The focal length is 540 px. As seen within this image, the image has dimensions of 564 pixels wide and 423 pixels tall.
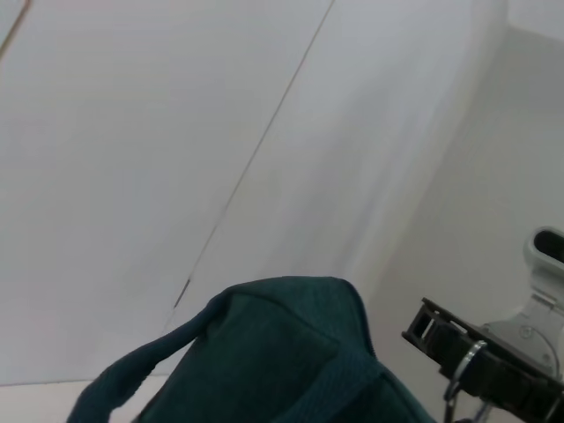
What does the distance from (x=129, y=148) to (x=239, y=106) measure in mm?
164

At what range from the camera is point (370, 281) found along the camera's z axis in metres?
1.507

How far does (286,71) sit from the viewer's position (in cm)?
67.9

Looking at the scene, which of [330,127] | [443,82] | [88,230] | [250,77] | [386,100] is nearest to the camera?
[88,230]

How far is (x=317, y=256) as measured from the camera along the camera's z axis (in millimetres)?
1051

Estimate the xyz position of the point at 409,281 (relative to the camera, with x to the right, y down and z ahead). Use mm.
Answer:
(406, 207, 1644)

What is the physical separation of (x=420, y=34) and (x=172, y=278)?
2.238 feet

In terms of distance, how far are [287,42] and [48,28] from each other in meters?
0.326

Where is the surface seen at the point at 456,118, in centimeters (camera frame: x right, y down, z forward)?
(52.2, -27.6, 156.2)

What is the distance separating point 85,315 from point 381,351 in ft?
4.003

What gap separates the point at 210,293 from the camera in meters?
0.755

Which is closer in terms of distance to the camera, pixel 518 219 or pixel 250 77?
pixel 250 77

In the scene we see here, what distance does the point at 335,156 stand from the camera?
36.33 inches

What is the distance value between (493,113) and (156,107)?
54.82 inches

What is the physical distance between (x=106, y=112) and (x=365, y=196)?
76.1 centimetres

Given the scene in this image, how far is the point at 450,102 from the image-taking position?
142.4 cm

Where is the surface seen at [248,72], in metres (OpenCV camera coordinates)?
(-0.031, -0.161, 0.613)

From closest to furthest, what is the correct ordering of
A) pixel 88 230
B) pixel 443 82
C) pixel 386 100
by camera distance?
pixel 88 230
pixel 386 100
pixel 443 82

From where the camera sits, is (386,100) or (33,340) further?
(386,100)

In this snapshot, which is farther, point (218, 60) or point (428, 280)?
point (428, 280)

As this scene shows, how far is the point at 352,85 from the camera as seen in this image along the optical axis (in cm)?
85.8

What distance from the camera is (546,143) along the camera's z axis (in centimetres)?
161.2

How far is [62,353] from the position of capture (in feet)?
1.822
